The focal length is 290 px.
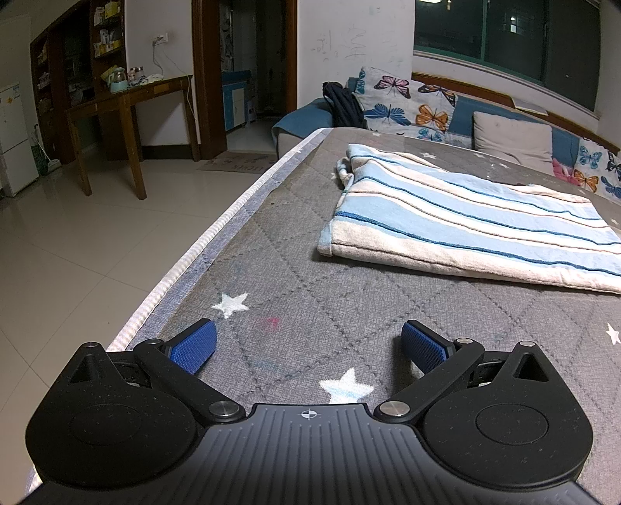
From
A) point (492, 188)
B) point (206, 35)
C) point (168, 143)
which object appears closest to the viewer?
point (492, 188)

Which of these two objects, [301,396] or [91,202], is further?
[91,202]

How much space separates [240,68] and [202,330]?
3983 millimetres

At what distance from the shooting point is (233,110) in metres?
2.778

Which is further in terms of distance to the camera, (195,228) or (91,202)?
(91,202)

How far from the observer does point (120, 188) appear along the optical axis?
1.902m

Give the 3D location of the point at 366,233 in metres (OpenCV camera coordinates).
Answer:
(0.040, -0.016, 0.202)

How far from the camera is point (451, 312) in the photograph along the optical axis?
17.1cm

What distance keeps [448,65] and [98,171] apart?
3.395m

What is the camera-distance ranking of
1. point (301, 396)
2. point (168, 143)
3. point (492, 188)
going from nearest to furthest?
point (301, 396)
point (492, 188)
point (168, 143)

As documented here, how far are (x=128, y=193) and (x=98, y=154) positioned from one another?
1750 mm

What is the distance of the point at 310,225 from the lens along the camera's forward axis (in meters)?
0.247

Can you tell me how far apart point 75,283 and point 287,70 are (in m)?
1.879

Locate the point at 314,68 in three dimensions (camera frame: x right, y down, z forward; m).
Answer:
(0.037, -1.305, 1.719)

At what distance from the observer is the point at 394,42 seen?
1483mm

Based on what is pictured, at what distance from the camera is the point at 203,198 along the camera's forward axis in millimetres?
1731

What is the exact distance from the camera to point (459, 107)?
1.449 m

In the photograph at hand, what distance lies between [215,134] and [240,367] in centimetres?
255.6

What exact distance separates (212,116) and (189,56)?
1.932 ft

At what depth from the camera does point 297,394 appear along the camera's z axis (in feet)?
0.426

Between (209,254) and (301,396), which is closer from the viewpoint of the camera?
(301,396)

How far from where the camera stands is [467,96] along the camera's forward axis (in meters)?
1.478

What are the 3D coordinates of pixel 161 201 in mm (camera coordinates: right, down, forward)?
(-967, -353, 1702)
